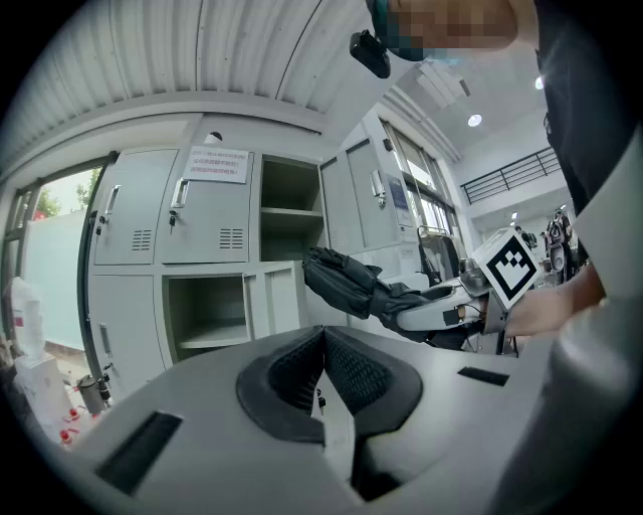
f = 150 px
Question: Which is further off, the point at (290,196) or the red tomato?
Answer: no red tomato visible

